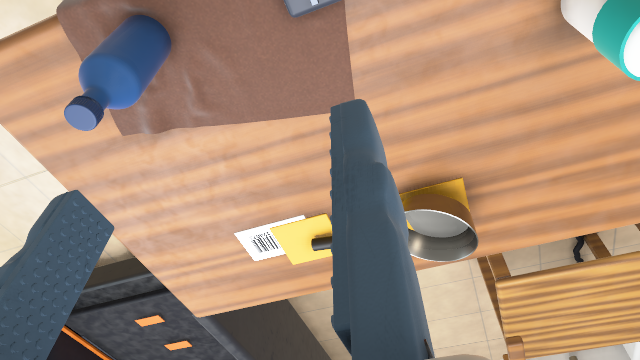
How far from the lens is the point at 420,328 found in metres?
0.070

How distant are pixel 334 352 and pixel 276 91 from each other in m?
2.189

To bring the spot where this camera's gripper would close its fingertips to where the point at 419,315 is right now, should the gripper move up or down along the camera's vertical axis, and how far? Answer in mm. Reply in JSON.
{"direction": "down", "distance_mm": 38}

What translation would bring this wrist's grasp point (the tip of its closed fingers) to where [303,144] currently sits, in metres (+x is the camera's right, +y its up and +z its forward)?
(-0.030, 0.036, 0.469)

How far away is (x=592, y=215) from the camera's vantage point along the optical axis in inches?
27.17

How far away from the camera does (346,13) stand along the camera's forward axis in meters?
0.485

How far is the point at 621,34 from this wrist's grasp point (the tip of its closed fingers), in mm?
364

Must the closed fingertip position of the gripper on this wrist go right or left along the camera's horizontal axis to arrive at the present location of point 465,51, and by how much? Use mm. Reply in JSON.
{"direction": "right", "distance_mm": 171}

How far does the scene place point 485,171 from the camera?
2.077 ft

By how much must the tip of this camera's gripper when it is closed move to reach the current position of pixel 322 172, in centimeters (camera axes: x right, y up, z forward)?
(-0.2, -0.3, 50.2)

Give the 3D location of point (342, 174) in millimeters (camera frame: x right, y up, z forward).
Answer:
(5, 1, 102)

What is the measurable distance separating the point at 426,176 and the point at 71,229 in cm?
55.5

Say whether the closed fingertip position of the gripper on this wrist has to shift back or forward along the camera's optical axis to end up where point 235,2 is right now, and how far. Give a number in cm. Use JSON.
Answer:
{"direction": "forward", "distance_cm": 34.2}

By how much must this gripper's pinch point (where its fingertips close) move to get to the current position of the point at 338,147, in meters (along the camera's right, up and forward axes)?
(-0.001, -0.006, -0.025)

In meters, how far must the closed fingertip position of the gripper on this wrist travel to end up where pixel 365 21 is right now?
0.396

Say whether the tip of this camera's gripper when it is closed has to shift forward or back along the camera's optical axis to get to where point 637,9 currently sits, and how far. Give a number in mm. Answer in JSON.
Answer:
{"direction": "forward", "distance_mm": 221}

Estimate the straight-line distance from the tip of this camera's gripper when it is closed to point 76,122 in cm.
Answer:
32.5

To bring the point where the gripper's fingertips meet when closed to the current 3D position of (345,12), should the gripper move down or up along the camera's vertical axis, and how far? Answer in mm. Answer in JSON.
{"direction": "up", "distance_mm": 178}

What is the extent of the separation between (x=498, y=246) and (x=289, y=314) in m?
1.391

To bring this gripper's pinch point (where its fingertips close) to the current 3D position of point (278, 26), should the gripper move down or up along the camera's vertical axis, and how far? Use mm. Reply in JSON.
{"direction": "up", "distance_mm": 166}
